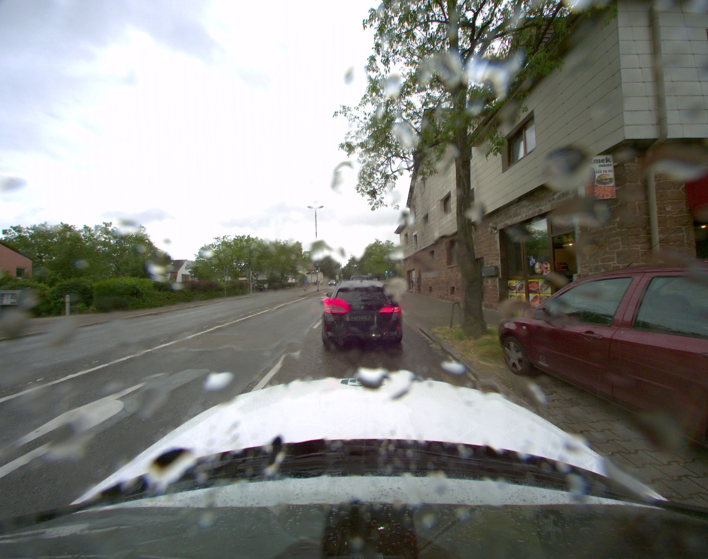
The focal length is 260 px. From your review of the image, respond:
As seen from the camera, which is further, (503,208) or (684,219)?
(503,208)

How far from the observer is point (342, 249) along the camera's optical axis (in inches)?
3039

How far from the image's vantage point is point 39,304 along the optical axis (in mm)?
16033

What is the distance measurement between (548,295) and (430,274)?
15.2 metres

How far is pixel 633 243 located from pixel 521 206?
3.54 meters

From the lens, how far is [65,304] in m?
16.3

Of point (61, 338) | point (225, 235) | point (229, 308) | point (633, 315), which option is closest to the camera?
point (633, 315)

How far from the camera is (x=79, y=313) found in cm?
1610

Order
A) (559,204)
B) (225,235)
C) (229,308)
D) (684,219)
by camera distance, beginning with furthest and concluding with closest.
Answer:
1. (225,235)
2. (229,308)
3. (559,204)
4. (684,219)

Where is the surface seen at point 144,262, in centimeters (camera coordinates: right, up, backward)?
(-3068, 223, -3786)

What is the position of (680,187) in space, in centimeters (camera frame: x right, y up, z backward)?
(642, 178, -530)

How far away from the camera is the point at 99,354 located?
18.6 ft

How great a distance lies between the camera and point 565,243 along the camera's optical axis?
317 inches

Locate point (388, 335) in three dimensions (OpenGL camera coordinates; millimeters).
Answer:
(617, -1189, -5565)

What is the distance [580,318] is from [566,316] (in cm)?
35

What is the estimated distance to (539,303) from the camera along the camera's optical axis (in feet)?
11.1

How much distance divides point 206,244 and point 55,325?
47.3m

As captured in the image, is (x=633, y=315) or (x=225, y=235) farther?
(x=225, y=235)

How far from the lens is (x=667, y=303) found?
7.52 ft

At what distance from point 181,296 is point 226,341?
18948 mm

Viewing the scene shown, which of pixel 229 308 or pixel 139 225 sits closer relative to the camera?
pixel 229 308

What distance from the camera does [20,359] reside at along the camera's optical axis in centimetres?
578

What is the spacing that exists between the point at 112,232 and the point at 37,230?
14.8 meters
